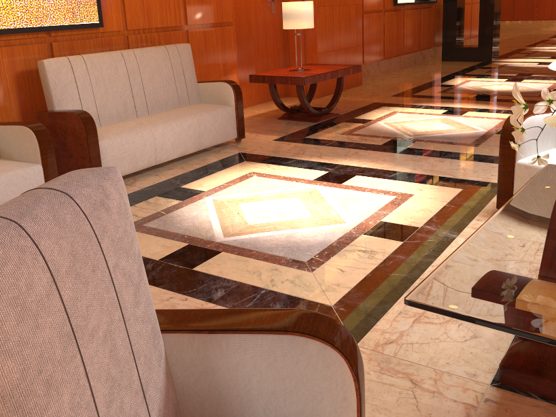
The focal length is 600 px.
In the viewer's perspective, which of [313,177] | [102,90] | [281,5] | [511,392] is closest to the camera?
[511,392]

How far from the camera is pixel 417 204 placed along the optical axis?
3.81 meters

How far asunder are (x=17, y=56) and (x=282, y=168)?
2178 millimetres

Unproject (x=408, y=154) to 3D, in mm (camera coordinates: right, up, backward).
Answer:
(1093, 448, -4987)

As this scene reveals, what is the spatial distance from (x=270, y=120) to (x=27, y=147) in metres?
3.29

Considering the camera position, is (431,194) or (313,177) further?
(313,177)

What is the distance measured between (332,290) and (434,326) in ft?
1.68

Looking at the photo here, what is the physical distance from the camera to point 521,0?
2102 centimetres

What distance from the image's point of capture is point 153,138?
4.73m

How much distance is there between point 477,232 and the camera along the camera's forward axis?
6.70 ft

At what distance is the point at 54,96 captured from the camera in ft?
14.6

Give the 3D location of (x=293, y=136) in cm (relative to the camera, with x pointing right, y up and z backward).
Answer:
(16, 71, -586)

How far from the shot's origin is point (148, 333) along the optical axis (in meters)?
1.25

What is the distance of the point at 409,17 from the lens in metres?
10.6

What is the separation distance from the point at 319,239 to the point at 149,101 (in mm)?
2525

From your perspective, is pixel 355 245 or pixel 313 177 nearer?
pixel 355 245

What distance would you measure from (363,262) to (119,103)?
2.79 m

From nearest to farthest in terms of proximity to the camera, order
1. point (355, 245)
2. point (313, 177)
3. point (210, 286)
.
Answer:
point (210, 286) < point (355, 245) < point (313, 177)

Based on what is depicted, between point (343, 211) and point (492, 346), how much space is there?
5.29ft

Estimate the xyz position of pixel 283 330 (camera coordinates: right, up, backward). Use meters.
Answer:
(0.01, -0.26, -1.31)

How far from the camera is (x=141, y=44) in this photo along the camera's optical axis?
549 centimetres

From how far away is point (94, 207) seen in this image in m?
1.13

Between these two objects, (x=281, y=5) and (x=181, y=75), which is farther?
(x=281, y=5)
